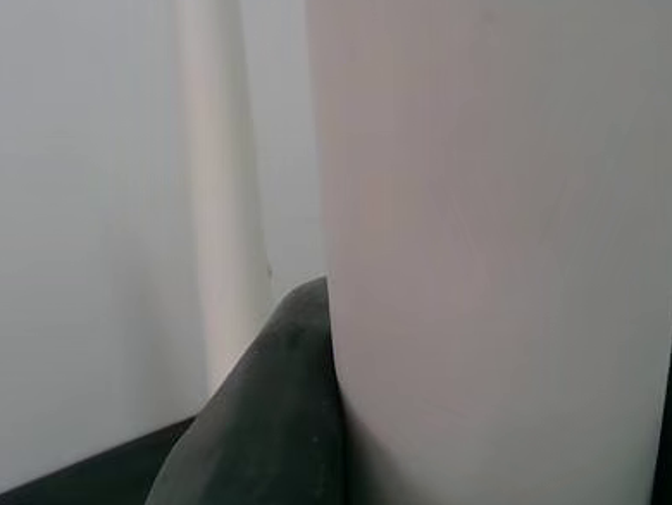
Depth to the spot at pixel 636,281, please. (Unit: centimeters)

about 5.4 cm

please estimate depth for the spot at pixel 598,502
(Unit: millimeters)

about 58 mm

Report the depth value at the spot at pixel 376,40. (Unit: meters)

about 0.056 m

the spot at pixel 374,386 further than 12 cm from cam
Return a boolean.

false

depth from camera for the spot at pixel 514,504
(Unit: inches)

about 2.3 in

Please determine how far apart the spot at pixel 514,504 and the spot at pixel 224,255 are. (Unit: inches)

about 9.8 in

